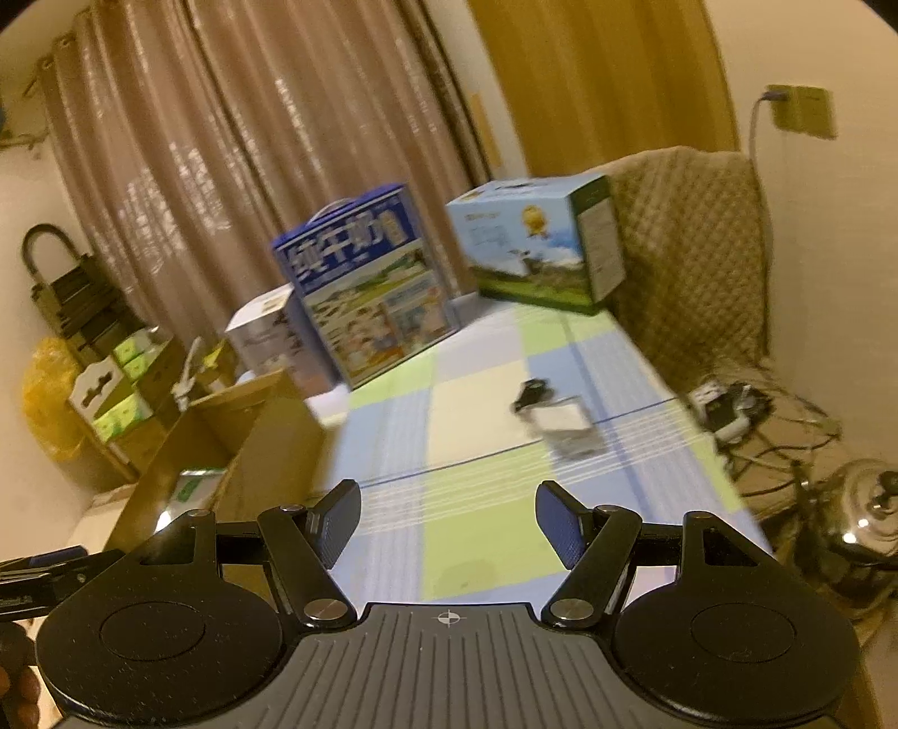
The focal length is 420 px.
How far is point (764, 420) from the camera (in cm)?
68.6
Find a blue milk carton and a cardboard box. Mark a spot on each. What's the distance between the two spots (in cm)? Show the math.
Blue milk carton: at (372, 292), depth: about 63.9 cm
Cardboard box: at (537, 241), depth: about 61.1 cm
Gap in the image plane: about 26.8 cm
Depth gap = 63.9 - 61.1 = 2.8 cm
Total distance = sqrt(gap in the image plane^2 + depth gap^2) = sqrt(26.8^2 + 2.8^2) = 26.9 cm
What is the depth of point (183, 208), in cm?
143.4
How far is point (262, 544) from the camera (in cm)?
8.0
